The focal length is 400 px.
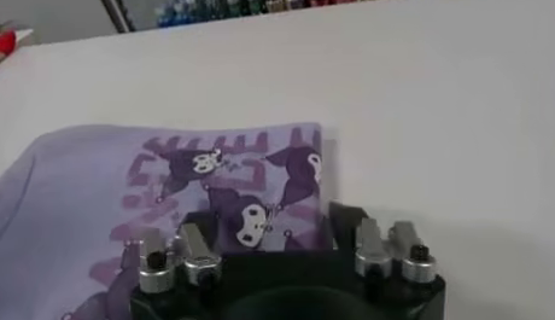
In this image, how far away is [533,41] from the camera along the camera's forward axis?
32.6cm

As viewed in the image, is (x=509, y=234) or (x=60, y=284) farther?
(x=60, y=284)

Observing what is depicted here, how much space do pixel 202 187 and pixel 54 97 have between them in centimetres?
31.4

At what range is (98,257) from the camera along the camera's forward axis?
261 millimetres

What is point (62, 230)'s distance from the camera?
0.291 meters

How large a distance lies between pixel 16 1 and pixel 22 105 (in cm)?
229.3

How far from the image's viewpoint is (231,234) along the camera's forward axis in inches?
9.76

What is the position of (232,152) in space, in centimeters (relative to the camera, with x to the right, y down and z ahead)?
(-3.5, -0.6, 31.0)

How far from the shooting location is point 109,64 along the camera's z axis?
525 millimetres

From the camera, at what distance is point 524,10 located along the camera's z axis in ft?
1.200

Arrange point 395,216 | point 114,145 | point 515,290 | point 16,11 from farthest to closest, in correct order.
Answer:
point 16,11 → point 114,145 → point 395,216 → point 515,290

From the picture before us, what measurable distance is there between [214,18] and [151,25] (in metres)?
0.257

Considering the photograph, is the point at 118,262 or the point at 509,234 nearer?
the point at 509,234

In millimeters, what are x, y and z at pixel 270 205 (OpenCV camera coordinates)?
(-4, 29, 258)

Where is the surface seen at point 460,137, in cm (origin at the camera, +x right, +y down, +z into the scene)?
(12.5, -1.6, 26.8)

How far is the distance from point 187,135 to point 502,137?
241 mm

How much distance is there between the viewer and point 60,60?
22.88 inches

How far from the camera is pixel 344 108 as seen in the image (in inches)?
12.82

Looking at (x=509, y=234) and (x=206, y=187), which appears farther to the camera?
(x=206, y=187)

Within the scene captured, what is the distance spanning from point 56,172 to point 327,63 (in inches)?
10.33

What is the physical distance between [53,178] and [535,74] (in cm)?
39.4

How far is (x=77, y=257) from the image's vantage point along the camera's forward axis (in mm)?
267

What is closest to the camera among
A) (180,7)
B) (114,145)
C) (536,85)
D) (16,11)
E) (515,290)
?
(515,290)
